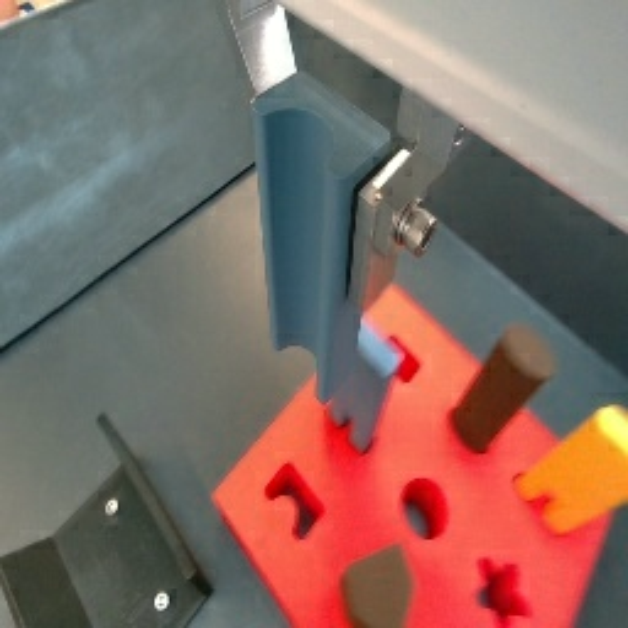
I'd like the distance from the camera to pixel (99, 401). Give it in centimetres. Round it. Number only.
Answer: 38
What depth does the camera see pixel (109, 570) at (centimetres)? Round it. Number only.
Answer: 31
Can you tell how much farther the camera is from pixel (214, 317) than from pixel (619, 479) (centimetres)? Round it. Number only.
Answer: 20
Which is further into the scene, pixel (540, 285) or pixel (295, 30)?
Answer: pixel (295, 30)
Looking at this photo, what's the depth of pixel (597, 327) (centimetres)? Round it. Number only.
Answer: 42
